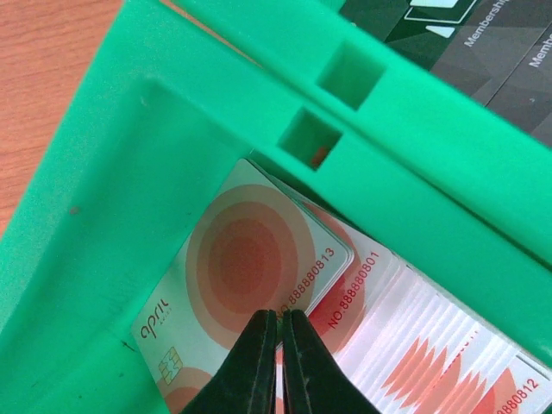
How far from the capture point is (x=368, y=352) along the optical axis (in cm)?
10.0

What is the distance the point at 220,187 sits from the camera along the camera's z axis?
11.4cm

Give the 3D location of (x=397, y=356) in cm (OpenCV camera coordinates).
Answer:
(3.7, 4.5, 10.1)

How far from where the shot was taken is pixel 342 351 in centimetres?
10.0

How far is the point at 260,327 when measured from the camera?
81 millimetres

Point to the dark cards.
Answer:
[483, 53]

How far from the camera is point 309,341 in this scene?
72mm

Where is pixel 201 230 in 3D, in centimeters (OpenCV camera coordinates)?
(-2.5, 0.8, 11.6)

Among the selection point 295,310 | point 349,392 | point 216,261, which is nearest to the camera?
point 349,392

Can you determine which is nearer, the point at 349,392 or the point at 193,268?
the point at 349,392

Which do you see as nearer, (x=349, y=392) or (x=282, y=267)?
(x=349, y=392)

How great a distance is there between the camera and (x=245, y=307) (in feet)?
0.341

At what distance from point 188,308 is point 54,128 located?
9.8cm

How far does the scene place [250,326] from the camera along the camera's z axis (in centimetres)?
8.1

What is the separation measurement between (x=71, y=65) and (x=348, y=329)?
148 mm

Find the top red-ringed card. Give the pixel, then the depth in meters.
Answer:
(249, 260), 0.106 meters

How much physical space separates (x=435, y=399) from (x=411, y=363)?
0.016 meters

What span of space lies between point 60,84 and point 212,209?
90mm

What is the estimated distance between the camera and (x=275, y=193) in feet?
0.337
